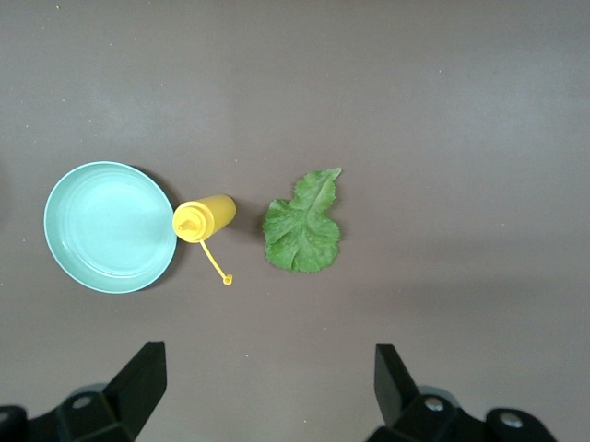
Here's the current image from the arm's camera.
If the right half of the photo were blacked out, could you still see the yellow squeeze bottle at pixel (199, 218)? yes
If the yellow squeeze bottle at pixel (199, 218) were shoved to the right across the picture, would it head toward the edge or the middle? the middle
